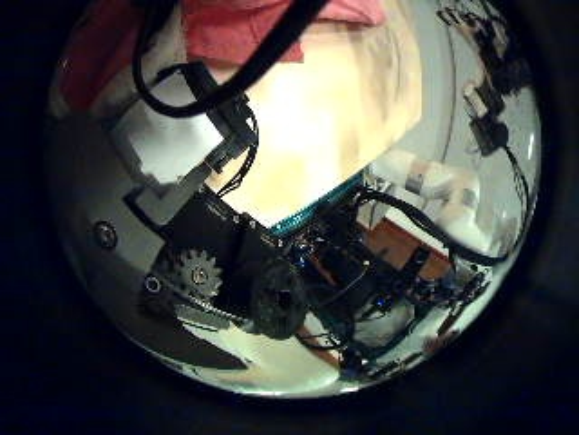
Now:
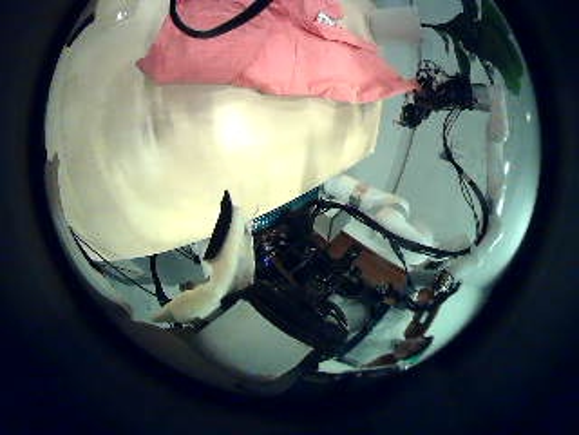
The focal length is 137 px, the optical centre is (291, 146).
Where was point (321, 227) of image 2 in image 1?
[363, 217]
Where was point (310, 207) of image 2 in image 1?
[352, 196]
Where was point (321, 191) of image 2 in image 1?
[365, 174]
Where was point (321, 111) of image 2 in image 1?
[355, 50]
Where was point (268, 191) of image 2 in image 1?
[293, 180]
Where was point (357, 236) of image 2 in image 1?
[400, 221]
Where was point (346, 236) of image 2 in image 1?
[388, 222]
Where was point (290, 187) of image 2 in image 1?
[327, 171]
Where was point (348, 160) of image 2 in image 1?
[397, 128]
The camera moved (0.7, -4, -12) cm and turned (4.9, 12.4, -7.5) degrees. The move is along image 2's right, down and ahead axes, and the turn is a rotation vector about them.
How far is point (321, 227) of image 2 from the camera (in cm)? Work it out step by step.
In image 1: (363, 217)
Lens distortion: too large to triangulate
Depth ≈ 126.3 cm
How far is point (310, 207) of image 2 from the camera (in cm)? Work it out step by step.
In image 1: (352, 196)
Lens distortion: small
With the camera's turn undone = (352, 196) rotated by (-4.9, -12.4, 7.5) degrees = (313, 212)
Shift in y = 212 - 207 = 5 px, too small to triangulate
Depth ≈ 52.6 cm
